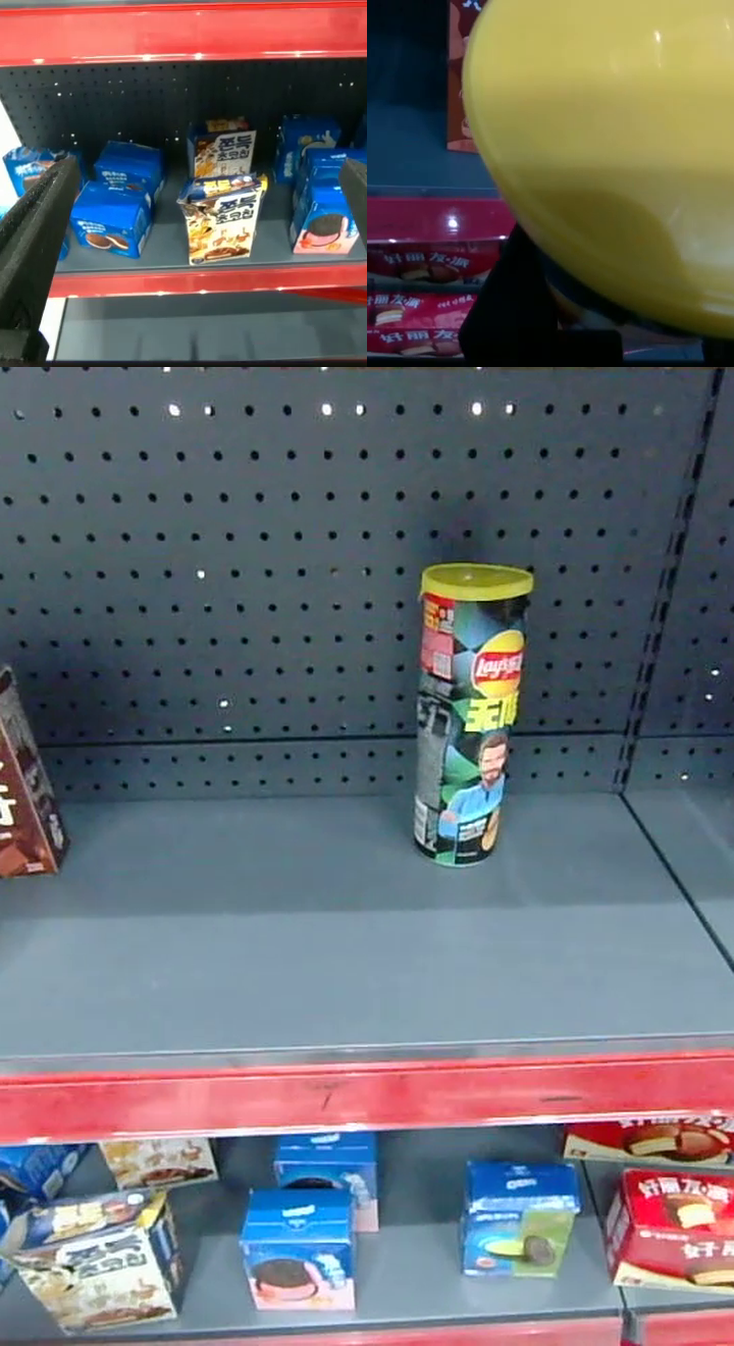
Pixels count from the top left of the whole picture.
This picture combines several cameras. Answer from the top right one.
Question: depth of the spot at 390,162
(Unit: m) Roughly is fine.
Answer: Estimated at 0.33 m.

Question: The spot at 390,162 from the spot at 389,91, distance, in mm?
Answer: I'd say 118 mm.

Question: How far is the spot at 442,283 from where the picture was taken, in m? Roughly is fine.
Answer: Approximately 0.65 m.

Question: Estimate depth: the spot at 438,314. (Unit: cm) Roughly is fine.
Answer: Around 53 cm.

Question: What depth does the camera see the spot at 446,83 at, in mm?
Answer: Maybe 437 mm.

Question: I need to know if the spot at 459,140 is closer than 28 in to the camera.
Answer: yes

